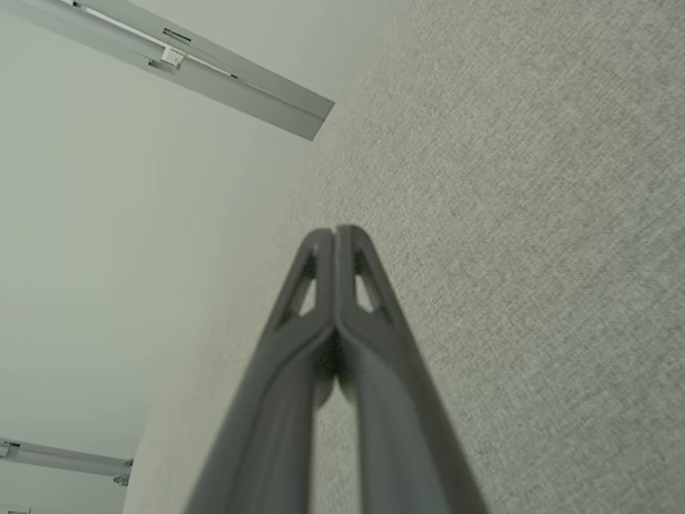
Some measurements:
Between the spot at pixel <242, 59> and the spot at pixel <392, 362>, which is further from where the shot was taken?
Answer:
the spot at pixel <242, 59>
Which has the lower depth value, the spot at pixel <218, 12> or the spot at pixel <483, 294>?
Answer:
the spot at pixel <483, 294>
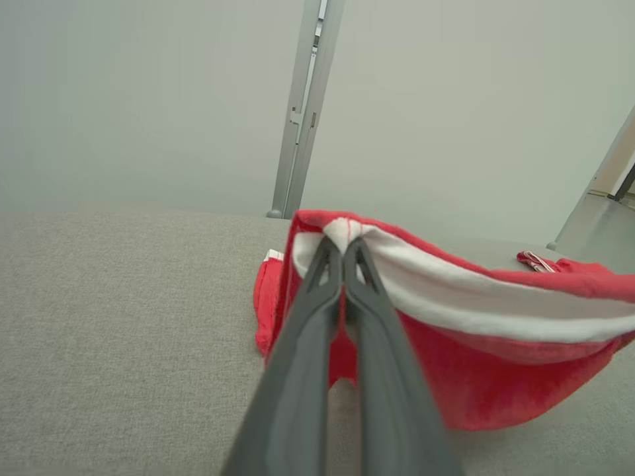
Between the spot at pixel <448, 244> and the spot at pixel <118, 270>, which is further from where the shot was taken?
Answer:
the spot at pixel <448, 244>
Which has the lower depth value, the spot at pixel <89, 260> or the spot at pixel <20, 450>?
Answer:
the spot at pixel <20, 450>
